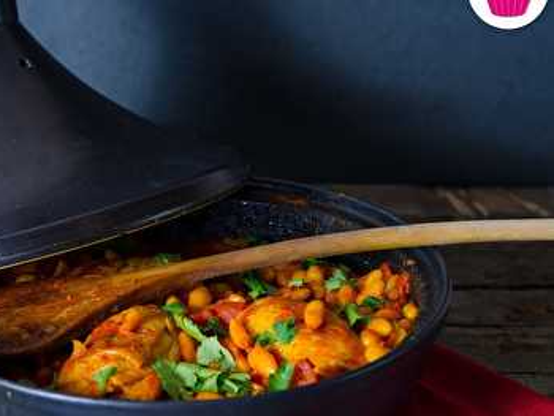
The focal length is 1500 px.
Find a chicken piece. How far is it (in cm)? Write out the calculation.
Location: (122, 355)
Opposite edges: (64, 391), (171, 326)
Apparent span = sqrt((171 - 64)^2 + (391 - 326)^2) = 125 px
Physical span ≈ 6.5 cm
Distance from the camera = focal length * physical span / apparent span = 1500 * 6.5 / 125 = 78.0 cm
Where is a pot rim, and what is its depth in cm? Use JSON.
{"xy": [296, 391], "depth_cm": 69.4}
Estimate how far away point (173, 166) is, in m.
0.825
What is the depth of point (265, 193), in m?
0.929
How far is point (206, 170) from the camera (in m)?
0.828
